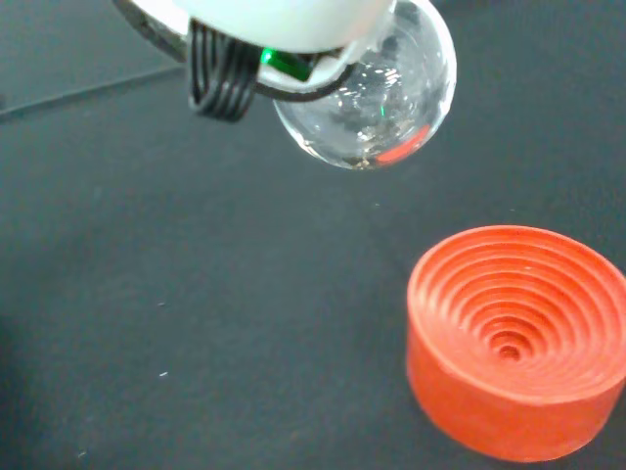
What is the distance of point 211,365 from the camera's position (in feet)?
1.045

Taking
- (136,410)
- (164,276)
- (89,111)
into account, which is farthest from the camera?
(89,111)

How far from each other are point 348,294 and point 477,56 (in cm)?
28.6

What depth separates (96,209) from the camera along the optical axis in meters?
0.406

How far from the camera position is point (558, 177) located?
0.410 meters

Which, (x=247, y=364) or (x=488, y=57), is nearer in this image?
(x=247, y=364)

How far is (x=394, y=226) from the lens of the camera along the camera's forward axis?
386mm

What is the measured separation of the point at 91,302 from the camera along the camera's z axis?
35.0cm

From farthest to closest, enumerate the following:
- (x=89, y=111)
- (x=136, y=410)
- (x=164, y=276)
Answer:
(x=89, y=111)
(x=164, y=276)
(x=136, y=410)

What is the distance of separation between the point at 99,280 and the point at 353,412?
173 mm

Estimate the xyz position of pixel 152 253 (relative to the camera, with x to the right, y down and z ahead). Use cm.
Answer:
(-10.3, 1.1, 37.5)

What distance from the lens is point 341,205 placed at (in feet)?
1.315

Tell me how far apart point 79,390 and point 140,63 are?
0.331m

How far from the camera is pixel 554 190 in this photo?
402 mm

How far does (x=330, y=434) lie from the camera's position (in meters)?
0.291

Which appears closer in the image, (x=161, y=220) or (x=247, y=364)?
(x=247, y=364)

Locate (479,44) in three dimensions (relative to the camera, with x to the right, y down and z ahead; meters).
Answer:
(0.146, -0.171, 0.537)

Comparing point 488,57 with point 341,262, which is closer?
point 341,262

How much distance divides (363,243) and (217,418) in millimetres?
141

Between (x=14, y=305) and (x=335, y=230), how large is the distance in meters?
0.196

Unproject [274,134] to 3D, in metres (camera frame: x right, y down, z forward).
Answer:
(-0.032, -0.078, 0.459)

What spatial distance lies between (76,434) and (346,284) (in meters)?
0.162

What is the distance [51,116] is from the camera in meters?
0.486
